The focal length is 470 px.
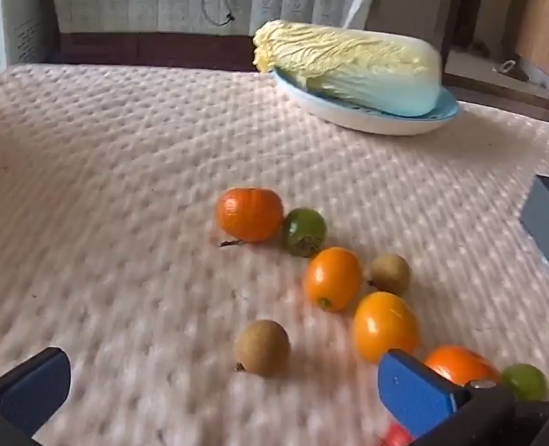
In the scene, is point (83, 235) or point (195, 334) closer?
point (195, 334)

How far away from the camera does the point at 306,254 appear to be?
28.3 centimetres

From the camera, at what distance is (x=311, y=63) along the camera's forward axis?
457mm

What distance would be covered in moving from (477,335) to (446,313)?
2.3 cm

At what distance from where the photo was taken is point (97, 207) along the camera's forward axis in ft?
0.975

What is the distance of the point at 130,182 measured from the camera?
1.062 feet

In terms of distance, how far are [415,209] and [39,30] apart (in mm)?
1877

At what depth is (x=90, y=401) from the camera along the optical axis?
0.605 feet

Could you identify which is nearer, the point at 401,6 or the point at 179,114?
the point at 179,114

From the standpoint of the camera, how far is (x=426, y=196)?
1.193 feet

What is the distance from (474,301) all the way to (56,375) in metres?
0.240

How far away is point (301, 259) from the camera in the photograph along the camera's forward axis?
0.928 ft

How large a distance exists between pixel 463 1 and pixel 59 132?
347.4 centimetres

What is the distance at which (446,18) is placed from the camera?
6.554 ft

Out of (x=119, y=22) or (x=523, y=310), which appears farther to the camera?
(x=119, y=22)

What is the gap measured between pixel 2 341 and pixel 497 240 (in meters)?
0.331

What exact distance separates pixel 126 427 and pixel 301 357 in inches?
3.53

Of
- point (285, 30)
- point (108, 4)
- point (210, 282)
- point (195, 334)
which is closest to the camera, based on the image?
point (195, 334)

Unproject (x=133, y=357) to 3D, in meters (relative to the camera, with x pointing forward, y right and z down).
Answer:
(0.208, -0.065, 0.062)

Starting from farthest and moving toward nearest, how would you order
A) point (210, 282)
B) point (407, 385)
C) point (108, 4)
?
point (108, 4) > point (210, 282) > point (407, 385)

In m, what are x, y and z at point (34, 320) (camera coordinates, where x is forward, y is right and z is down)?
(0.214, -0.121, 0.049)

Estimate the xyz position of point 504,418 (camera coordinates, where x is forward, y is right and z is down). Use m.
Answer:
(0.084, 0.049, 0.039)

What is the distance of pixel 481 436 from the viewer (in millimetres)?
78
